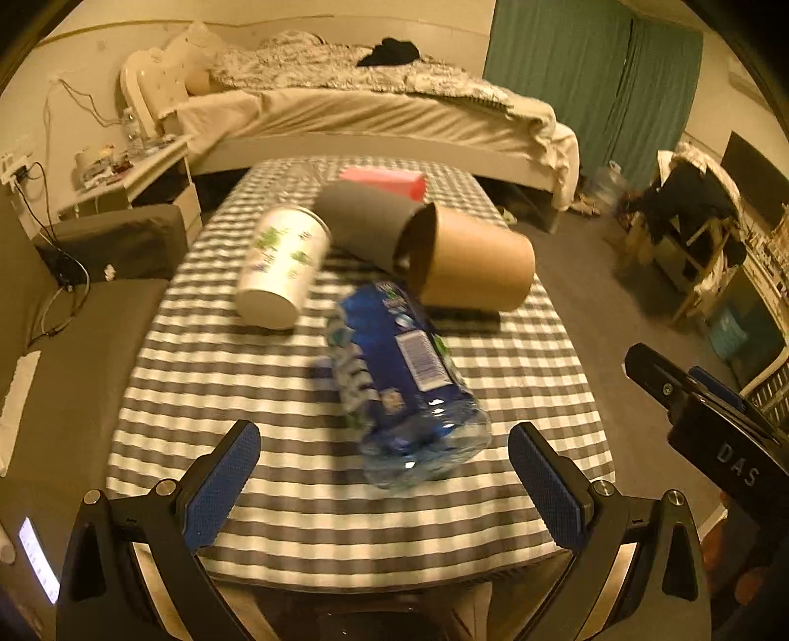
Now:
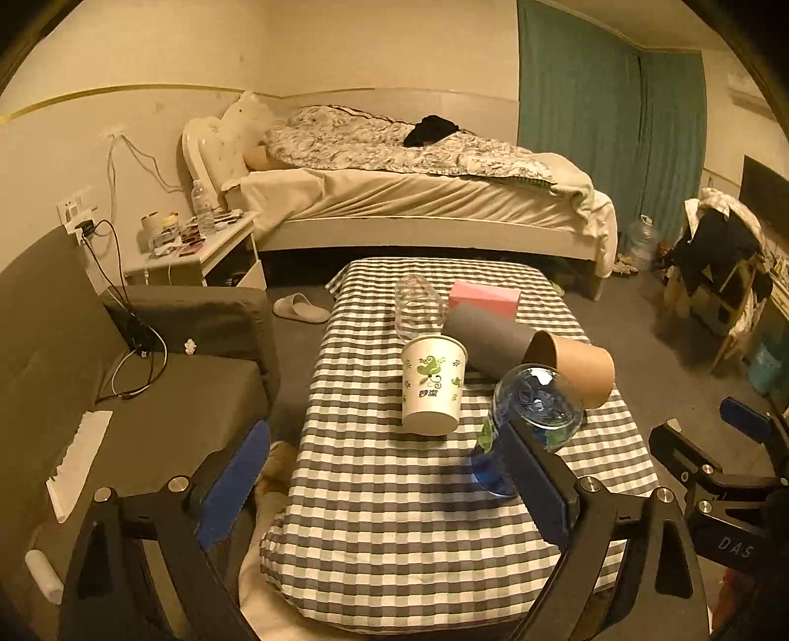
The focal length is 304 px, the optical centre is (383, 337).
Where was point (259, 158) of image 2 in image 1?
[201, 84]
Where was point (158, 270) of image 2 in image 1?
[86, 203]
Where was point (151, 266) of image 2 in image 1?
[81, 200]
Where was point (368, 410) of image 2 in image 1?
[215, 302]
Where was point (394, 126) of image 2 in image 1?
[350, 50]
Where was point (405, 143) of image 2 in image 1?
[357, 65]
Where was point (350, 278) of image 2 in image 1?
[248, 177]
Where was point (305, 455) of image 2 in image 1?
[143, 353]
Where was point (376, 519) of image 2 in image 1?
[194, 428]
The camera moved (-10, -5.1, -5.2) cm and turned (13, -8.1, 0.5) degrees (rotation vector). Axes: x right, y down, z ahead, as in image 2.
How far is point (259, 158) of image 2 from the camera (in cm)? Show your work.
Same point in image 1: (201, 84)
Lens distortion: too large to triangulate
Depth ≈ 135.5 cm
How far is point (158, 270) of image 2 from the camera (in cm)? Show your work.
Same point in image 1: (86, 203)
Lens distortion: too large to triangulate
Depth ≈ 78.4 cm
